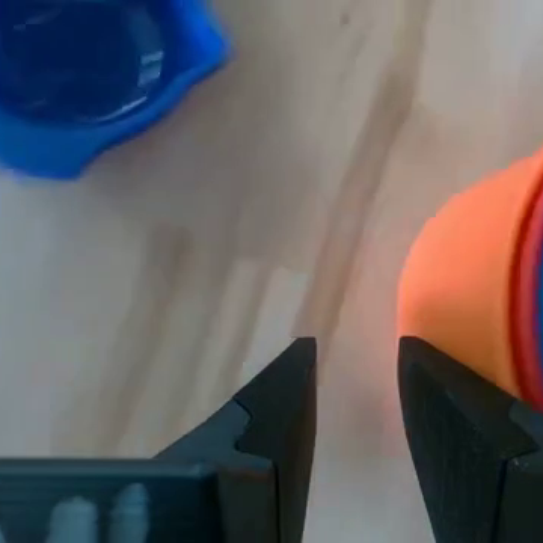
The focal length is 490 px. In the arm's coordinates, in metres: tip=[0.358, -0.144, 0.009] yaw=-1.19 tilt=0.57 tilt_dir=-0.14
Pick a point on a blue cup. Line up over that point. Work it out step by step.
Blue cup: pixel (68, 70)
Going straight down, the gripper lands at: (334, 358)
Gap right in the picture ≈ -0.066 m
Gap up in the picture ≈ 0.065 m
Picture right, in the arm's axes = (cos(yaw), sin(yaw)) = (cos(-1.19), sin(-1.19)) = (0.372, -0.928)
Picture up, in the arm's axes = (-sin(yaw), cos(yaw)) = (0.928, 0.372)
Move = gap right * picture right + gap up * picture up = -0.066 * (0.372, -0.928) + 0.065 * (0.928, 0.372) = (0.036, 0.085) m
Target = tip + move = (0.358, -0.144) + (0.036, 0.085) = (0.394, -0.059) m
Distance to move = sqrt(0.036^2 + 0.085^2) = 0.092 m
Lined up to begin with (within 0.02 m)? 0.092 >= 0.02, so no
